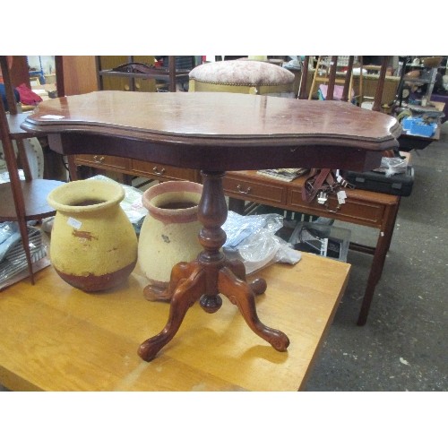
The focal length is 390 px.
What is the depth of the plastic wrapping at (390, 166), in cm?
139.0
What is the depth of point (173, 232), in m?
0.853
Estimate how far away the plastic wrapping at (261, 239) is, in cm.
105.7
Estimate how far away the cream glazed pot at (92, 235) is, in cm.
83.1
